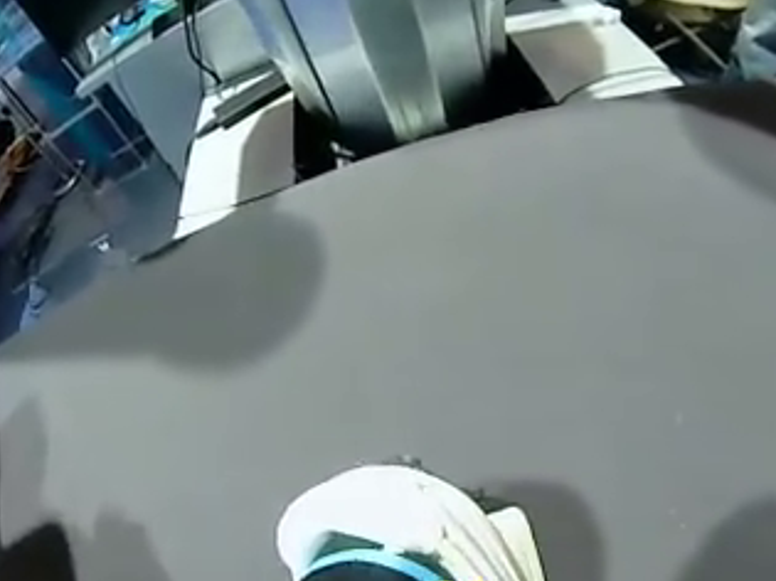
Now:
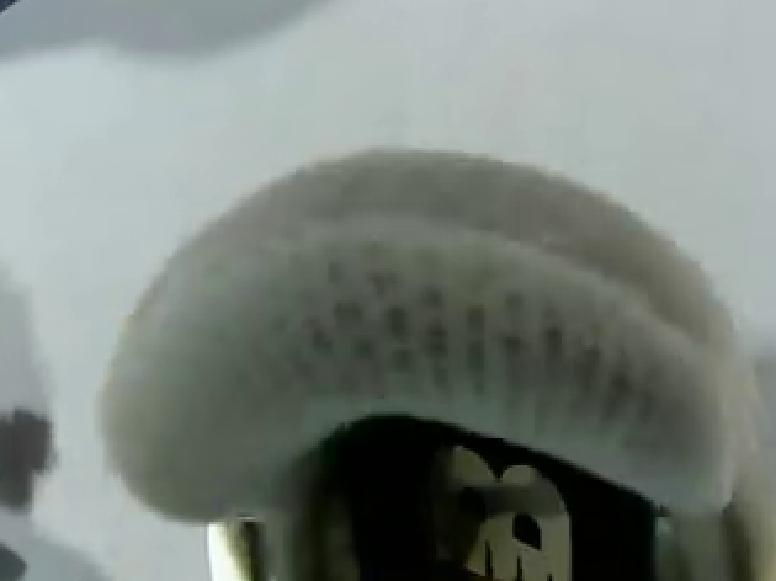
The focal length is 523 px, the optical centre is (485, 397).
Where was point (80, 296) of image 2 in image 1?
[184, 528]
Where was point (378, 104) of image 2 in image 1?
[342, 392]
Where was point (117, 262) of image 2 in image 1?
[206, 505]
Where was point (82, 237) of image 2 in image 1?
[177, 491]
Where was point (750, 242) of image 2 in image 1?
[574, 416]
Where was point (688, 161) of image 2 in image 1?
[526, 378]
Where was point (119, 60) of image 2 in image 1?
[169, 366]
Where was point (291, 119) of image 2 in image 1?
[295, 408]
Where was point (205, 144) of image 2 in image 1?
[247, 428]
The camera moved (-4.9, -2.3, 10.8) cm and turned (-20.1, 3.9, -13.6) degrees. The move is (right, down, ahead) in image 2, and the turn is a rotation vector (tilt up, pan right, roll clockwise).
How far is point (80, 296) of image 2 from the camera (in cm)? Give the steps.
In image 1: (184, 528)
Lens distortion: too large to triangulate
Depth ≈ 14.7 cm
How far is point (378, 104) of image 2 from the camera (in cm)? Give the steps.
In image 1: (342, 392)
Lens distortion: too large to triangulate
Depth ≈ 14.8 cm
